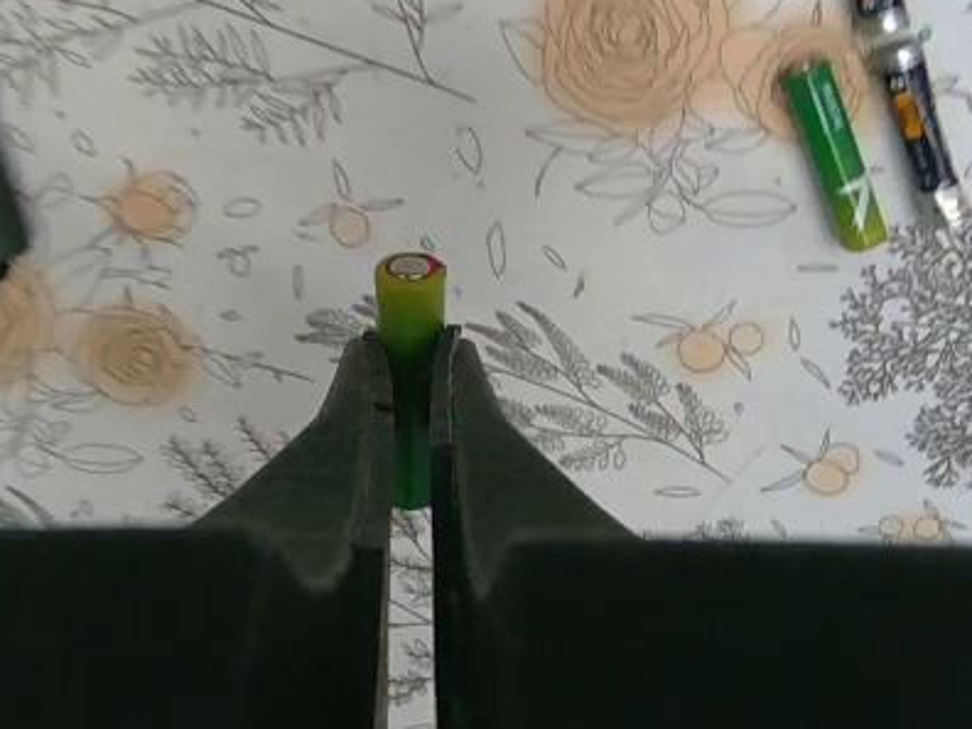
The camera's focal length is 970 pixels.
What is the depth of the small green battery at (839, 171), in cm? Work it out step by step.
Real span: about 4.4 cm
Endpoints: (802, 63), (866, 248)
Span in pixels = sqrt((866 - 802)^2 + (248 - 63)^2) = 196 px
Depth = focal length * real span / span in pixels = 970 * 4.4 / 196 = 21.8 cm
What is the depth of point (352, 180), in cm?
22.4
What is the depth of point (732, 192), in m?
0.221
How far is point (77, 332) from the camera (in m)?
0.238
